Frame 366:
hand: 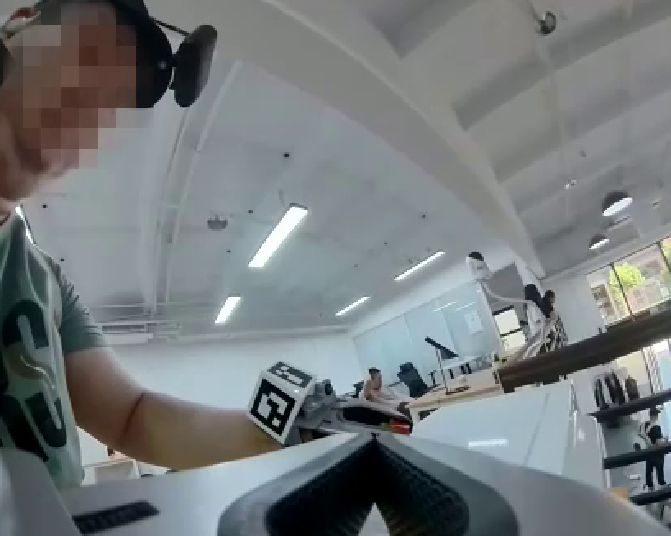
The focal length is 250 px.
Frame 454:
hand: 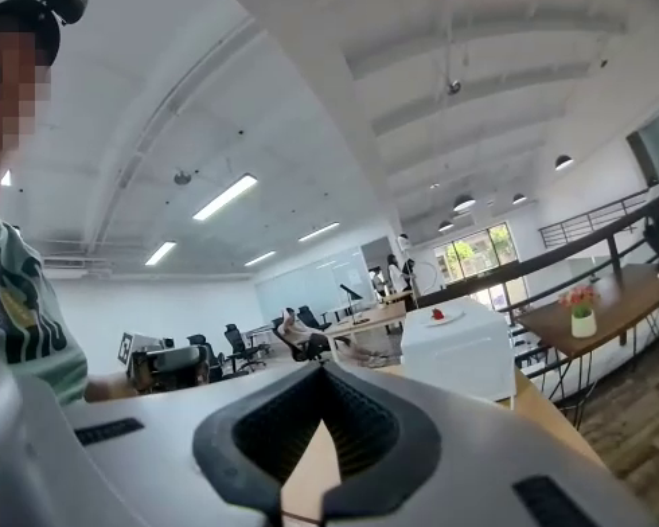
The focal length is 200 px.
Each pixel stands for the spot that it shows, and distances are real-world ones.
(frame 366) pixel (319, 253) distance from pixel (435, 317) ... 3.0 m
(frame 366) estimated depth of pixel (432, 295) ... 5.5 m
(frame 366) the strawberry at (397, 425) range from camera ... 0.3 m
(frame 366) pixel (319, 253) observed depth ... 5.1 m
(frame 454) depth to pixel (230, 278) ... 6.4 m
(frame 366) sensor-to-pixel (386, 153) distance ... 3.2 m
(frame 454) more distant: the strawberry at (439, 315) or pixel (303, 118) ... Pixel (303, 118)
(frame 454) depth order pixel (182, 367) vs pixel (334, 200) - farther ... Pixel (334, 200)
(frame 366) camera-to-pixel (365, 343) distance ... 6.5 m
